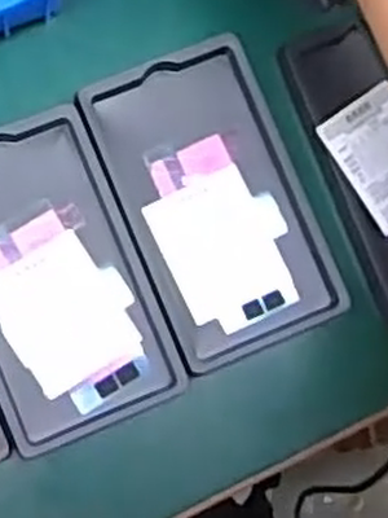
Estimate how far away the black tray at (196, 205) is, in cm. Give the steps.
Endpoints: (153, 59), (275, 344)
True size ≈ 16.4 cm
Apparent size = √((275 − 153)² + (344 − 59)²) = 310 px
Focal length ≈ 960 px
Depth = focal length × true size ÷ apparent size = 960 × 16.4 ÷ 310 = 50.8 cm
